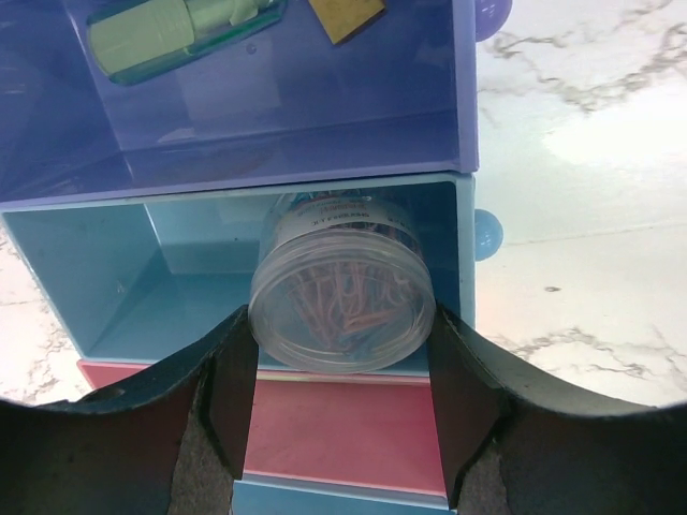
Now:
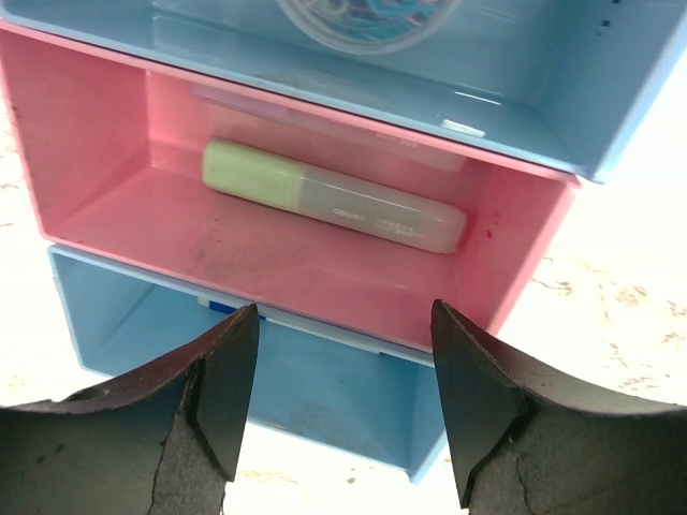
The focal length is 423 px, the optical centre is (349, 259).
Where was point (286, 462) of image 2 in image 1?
out of view
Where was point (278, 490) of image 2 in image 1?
out of view
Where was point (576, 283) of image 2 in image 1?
[644, 363]
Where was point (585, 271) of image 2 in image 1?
[647, 352]
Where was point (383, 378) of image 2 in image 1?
hidden
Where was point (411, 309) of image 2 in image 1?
hidden
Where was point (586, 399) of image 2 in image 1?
on the gripper
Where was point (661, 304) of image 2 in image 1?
out of view
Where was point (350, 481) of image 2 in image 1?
out of view
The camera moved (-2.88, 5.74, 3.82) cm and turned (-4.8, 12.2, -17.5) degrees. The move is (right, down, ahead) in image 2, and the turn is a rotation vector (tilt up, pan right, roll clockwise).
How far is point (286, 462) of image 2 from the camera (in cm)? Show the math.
Match in image 1: out of view, so can't triangulate
Depth by eye ~ 33.3 cm
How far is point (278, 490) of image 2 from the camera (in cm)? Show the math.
Match in image 1: out of view, so can't triangulate
Depth by eye ~ 35.8 cm
